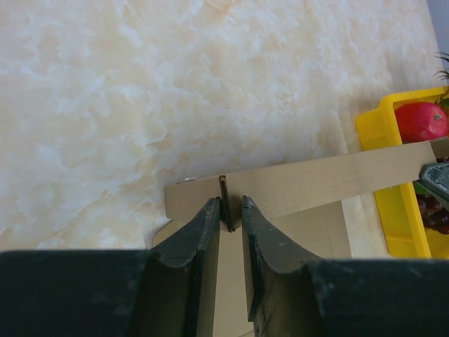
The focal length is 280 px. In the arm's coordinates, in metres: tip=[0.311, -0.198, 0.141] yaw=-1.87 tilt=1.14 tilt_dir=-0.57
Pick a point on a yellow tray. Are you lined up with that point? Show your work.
Yellow tray: at (409, 240)
Going straight down, the gripper lands at: (229, 204)
Error right in the picture ~ 0.325 m
Error up in the picture ~ -0.034 m
Picture right, in the arm's axes = (cos(yaw), sin(yaw)) = (cos(-1.87), sin(-1.87)) = (-0.295, -0.956)
Picture up, in the arm's axes = (-sin(yaw), cos(yaw)) = (0.956, -0.295)
Move = error right * picture right + error up * picture up = 0.325 * (-0.295, -0.956) + (-0.034) * (0.956, -0.295) = (-0.128, -0.301) m
Goal = tip + move = (0.311, -0.198) + (-0.128, -0.301) = (0.183, -0.499) m
Length of the move = sqrt((-0.128)**2 + (-0.301)**2) = 0.327 m
Lined up (within 0.02 m)? 0.327 >= 0.02, so no
